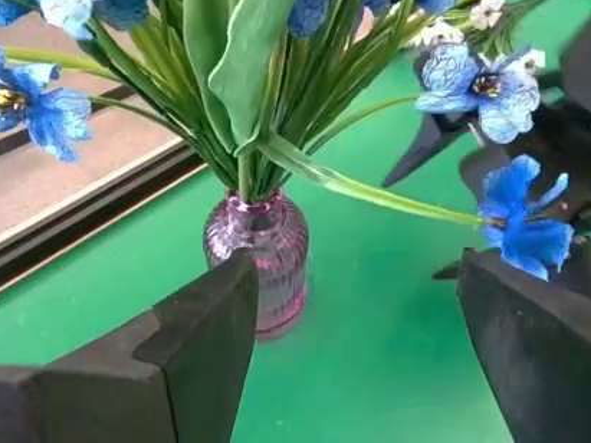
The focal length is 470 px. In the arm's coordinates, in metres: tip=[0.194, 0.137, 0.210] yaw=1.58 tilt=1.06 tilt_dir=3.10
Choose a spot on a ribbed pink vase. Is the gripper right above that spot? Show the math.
Ribbed pink vase: at (263, 226)
Spot straight below the gripper: below the picture
Error right in the picture ≈ -0.031 m
Error up in the picture ≈ 0.083 m
Picture right, in the arm's axes = (cos(yaw), sin(yaw)) = (cos(1.58), sin(1.58)) = (-0.009, 1.000)
Picture up, in the arm's axes = (-sin(yaw), cos(yaw)) = (-1.000, -0.009)
Move = error right × picture right + error up × picture up = -0.031 × (-0.009, 1.000) + 0.083 × (-1.000, -0.009) = (-0.083, -0.032) m
New position = tip + move = (0.194, 0.137) + (-0.083, -0.032) = (0.111, 0.105) m
Length of the move = √((-0.083)² + (-0.032)²) = 0.089 m
Lined up (within 0.02 m)? 0.089 ≥ 0.02, so no
